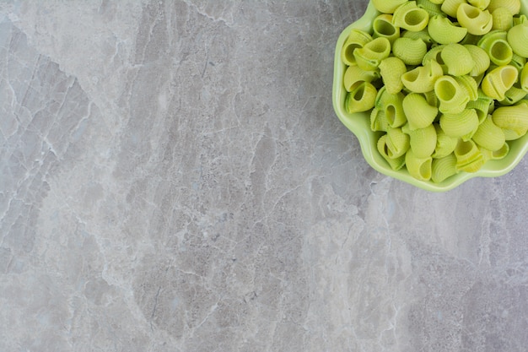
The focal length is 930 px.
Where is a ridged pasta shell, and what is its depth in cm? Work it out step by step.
Location: (460, 124)
Edges: (440, 126), (477, 122)
Span in the image = √((477 − 440)² + (126 − 122)²) = 37 px
Physical span ≈ 2.6 cm
Depth = focal length × physical span ÷ span in the image = 930 × 2.6 ÷ 37 = 65.4 cm
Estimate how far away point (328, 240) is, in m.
0.76
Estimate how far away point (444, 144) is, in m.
0.65
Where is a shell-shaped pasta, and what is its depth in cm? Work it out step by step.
Location: (445, 30)
Edges: (428, 24), (463, 37)
Span in the image = √((463 − 428)² + (37 − 24)²) = 37 px
Physical span ≈ 2.6 cm
Depth = focal length × physical span ÷ span in the image = 930 × 2.6 ÷ 37 = 65.4 cm
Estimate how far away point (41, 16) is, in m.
0.76
